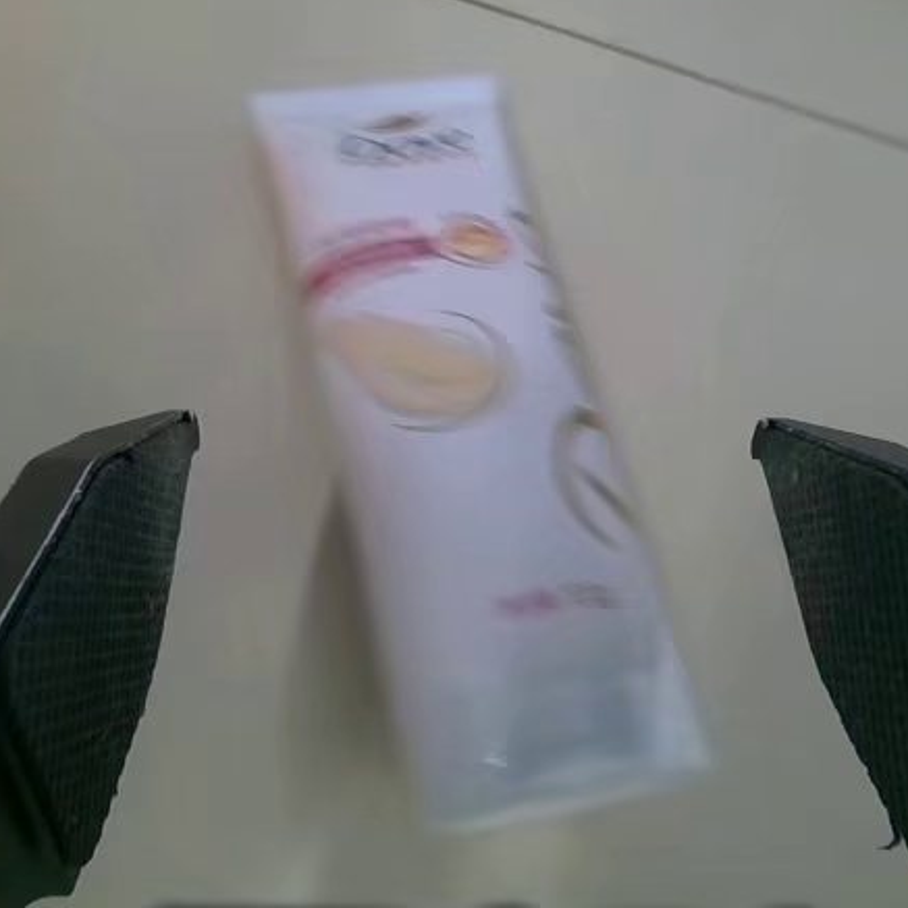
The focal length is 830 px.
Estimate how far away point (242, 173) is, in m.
0.184
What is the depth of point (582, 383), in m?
0.153
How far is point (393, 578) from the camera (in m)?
0.132
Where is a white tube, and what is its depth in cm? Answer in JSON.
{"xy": [539, 688], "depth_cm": 12.2}
